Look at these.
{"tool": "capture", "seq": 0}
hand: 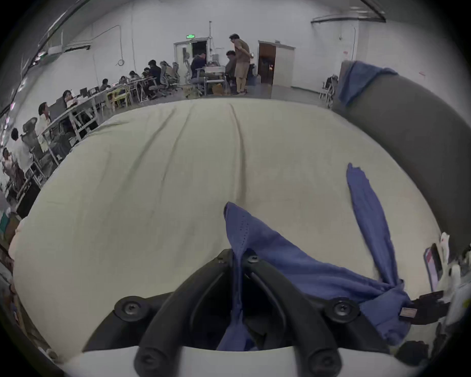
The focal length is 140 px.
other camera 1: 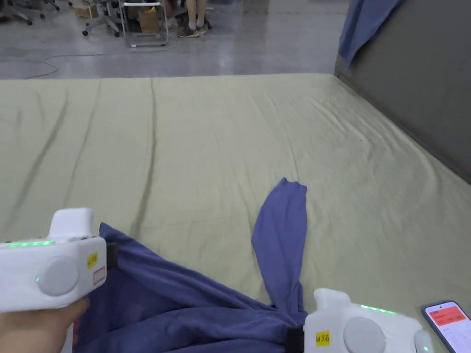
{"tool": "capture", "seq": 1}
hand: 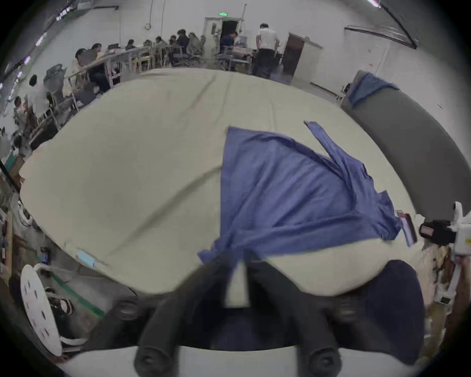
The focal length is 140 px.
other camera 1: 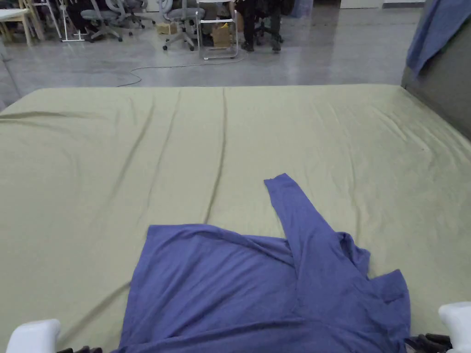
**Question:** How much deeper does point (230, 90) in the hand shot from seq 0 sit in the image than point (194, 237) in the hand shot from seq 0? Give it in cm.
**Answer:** 317 cm.

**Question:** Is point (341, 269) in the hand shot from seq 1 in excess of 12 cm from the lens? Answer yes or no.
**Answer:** Yes.

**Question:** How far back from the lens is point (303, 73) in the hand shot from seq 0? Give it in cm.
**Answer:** 503 cm.

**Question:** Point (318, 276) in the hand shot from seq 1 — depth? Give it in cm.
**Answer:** 21 cm.

